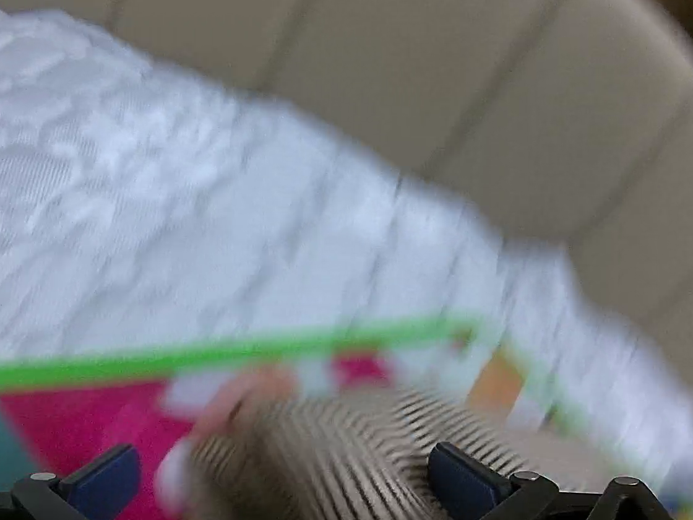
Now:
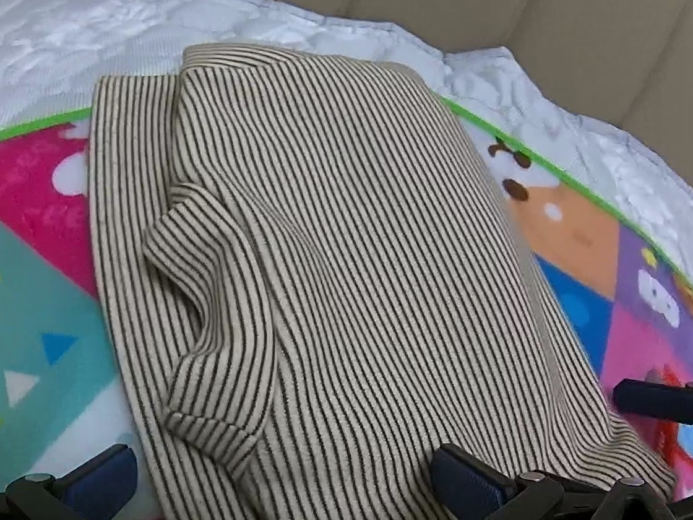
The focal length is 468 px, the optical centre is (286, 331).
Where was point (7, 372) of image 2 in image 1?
out of view
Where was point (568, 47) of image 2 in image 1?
[618, 257]
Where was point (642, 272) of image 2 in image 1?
hidden
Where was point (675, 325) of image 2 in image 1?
out of view
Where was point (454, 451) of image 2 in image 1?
on the gripper
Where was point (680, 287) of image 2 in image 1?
hidden
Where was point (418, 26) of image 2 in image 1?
[488, 210]
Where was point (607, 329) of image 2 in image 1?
out of view
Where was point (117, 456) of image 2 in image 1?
on the gripper
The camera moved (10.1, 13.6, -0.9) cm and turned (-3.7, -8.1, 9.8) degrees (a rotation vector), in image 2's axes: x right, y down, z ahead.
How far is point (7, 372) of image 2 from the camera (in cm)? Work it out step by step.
Same point in image 1: out of view, so can't triangulate
Estimated depth ≈ 15.4 cm
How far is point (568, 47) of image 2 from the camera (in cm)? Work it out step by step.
Same point in image 1: (618, 257)
Lens distortion: too large to triangulate
Estimated depth ≈ 37.2 cm
